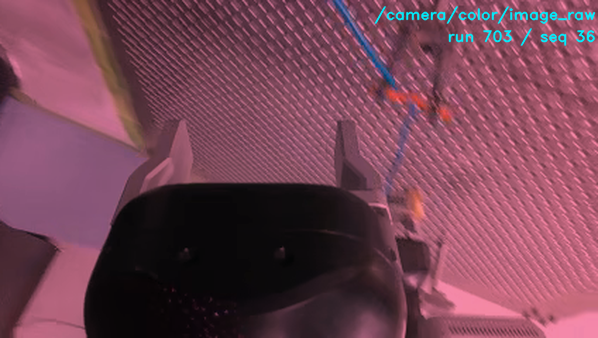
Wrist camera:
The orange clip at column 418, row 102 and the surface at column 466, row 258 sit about 36.9 centimeters from each other.
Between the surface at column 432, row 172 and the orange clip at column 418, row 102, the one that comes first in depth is the orange clip at column 418, row 102.
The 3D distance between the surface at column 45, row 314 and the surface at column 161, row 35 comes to 119.6 centimeters.
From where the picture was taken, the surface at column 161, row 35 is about 53.4 centimeters away.
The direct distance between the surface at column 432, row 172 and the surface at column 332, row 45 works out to 22.3 centimeters.
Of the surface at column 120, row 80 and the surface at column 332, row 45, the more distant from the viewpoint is the surface at column 120, row 80.
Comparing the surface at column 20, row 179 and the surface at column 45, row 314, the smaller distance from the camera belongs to the surface at column 20, row 179.
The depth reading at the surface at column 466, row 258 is 70.7 centimeters.
